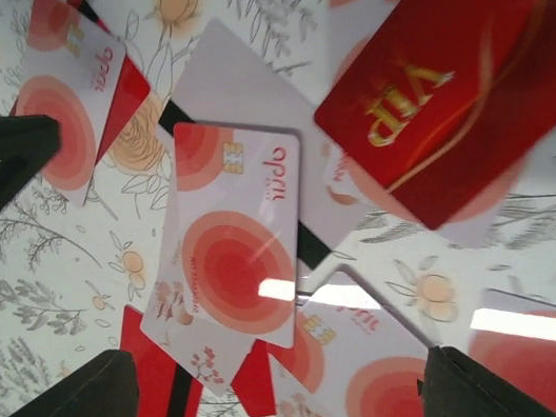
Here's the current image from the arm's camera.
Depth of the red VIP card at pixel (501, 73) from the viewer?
12.0cm
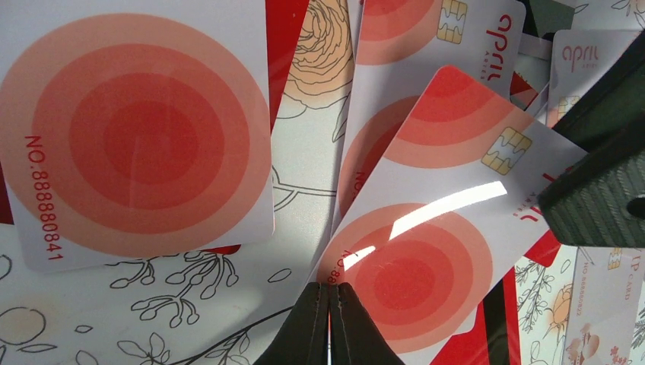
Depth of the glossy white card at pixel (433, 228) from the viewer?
10.0cm
